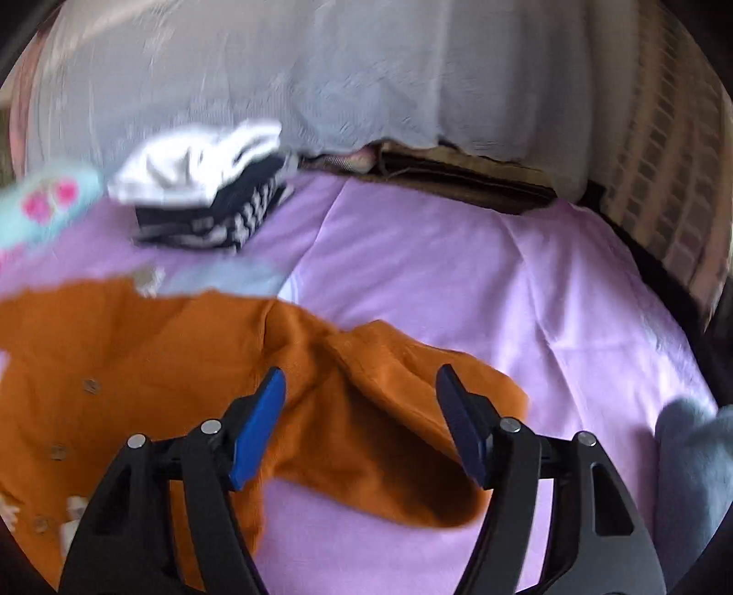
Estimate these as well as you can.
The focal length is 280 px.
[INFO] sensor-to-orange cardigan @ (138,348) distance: 15.9 cm
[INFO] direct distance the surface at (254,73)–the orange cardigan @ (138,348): 62.1 cm
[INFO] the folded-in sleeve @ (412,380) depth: 16.3 cm
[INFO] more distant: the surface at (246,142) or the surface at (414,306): the surface at (246,142)
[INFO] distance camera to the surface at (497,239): 36.7 cm
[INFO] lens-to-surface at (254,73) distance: 44.6 cm
